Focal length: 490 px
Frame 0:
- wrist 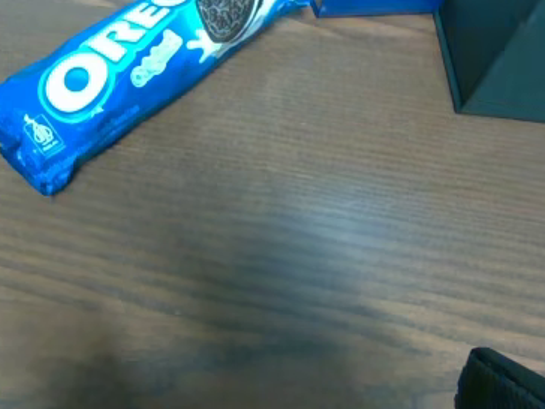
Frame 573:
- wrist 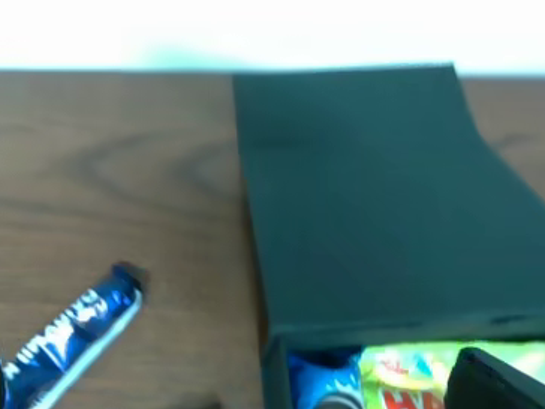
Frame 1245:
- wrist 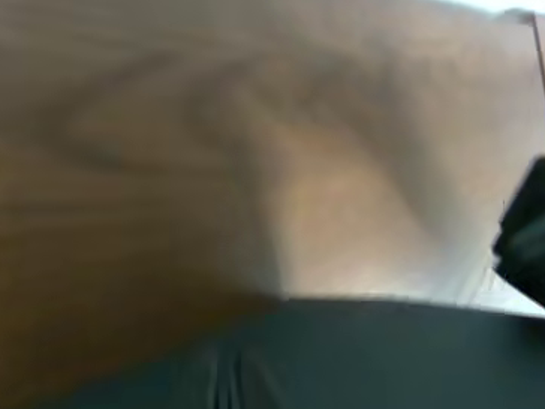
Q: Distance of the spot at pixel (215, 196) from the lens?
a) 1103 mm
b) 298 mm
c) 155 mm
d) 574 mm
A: b)
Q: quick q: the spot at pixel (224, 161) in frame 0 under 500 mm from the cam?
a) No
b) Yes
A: b)
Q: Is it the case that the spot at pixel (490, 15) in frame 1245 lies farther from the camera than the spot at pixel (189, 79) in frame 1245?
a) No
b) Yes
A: b)
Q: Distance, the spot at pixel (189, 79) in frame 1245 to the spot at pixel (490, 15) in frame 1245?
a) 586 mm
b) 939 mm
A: a)
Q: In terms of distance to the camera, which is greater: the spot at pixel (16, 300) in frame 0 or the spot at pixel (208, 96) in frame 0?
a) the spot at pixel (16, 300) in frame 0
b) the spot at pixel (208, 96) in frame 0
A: b)
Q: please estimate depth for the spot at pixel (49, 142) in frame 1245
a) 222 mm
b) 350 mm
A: a)
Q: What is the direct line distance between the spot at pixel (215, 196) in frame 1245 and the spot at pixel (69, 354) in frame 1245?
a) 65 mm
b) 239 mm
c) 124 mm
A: c)
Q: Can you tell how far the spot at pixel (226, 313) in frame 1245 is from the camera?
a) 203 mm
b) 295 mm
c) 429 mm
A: b)
